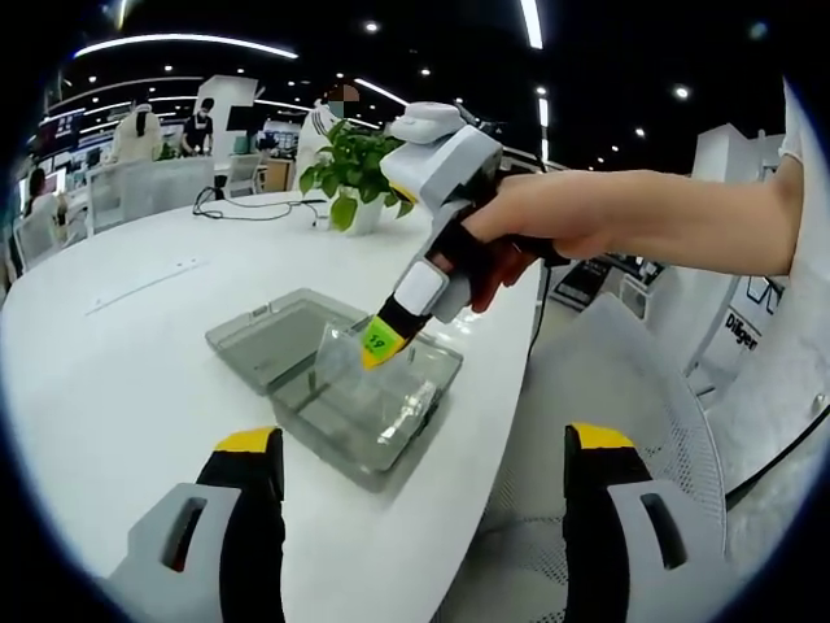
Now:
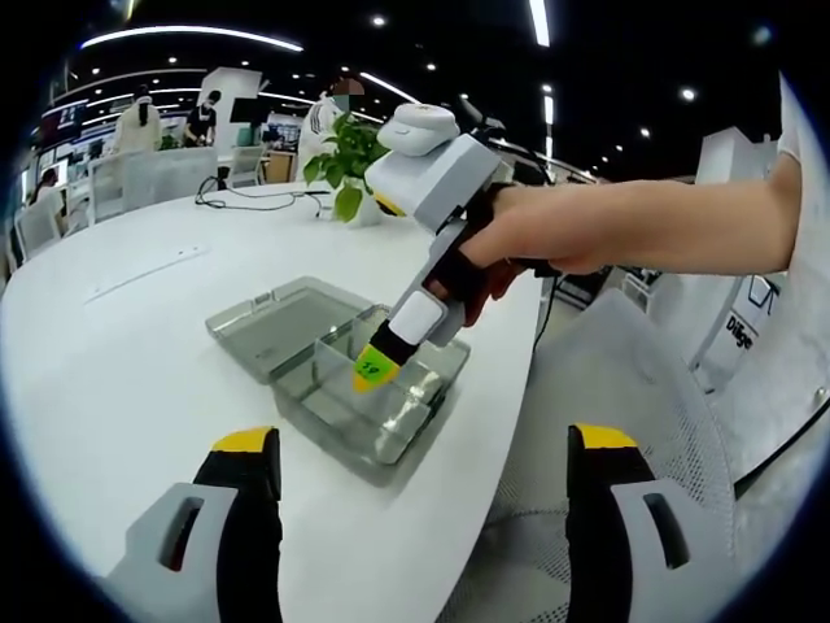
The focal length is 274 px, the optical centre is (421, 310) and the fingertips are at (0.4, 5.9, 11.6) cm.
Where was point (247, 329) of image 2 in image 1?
[245, 341]
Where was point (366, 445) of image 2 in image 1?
[362, 453]
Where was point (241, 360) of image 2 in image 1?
[240, 371]
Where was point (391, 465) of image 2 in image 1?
[385, 471]
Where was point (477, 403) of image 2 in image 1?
[471, 409]
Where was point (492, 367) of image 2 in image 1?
[486, 374]
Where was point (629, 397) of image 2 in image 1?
[624, 401]
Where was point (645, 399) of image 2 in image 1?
[639, 403]
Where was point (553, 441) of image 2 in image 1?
[548, 449]
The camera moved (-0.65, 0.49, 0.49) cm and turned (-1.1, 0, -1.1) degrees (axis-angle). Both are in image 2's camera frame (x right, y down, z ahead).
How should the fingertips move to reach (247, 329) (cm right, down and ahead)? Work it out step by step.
In image 1: (245, 341)
Lens distortion: too large to triangulate
Depth ≈ 23.5 cm
Right of the camera ≈ -17.5 cm
Down from the camera ≈ 1.9 cm
Offset = (right, down, depth) - fingertips = (-17.5, 1.9, 23.5) - (0.4, 5.9, 11.6) = (-17.9, -4.0, 11.9) cm
Would the fingertips close on that exact spot? no
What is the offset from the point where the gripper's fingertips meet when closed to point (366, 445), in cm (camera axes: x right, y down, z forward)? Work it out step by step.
In image 1: (362, 453)
Lens distortion: too large to triangulate
Depth ≈ 19.7 cm
Right of the camera ≈ -4.4 cm
Down from the camera ≈ 10.8 cm
Offset = (right, down, depth) - fingertips = (-4.4, 10.8, 19.7) - (0.4, 5.9, 11.6) = (-4.8, 4.9, 8.1) cm
Would the fingertips close on that exact spot? no
